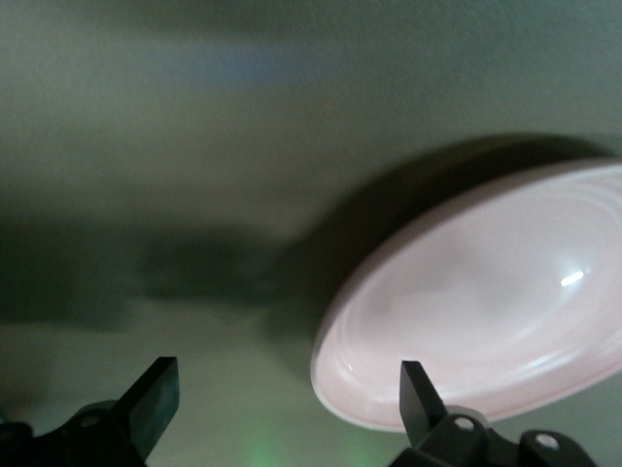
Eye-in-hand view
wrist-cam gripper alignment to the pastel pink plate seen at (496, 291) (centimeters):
right by 10.2 and up by 3.3
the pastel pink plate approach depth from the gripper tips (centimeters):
2.8
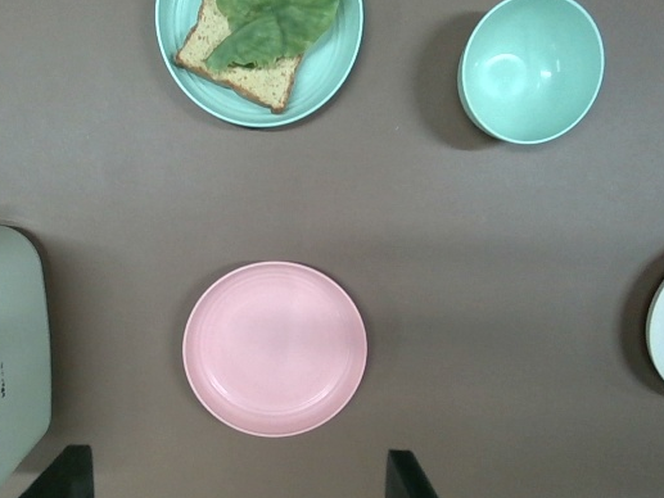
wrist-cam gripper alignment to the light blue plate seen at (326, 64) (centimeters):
right by 6.4 and up by 25.6
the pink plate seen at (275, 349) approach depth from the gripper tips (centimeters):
39.0
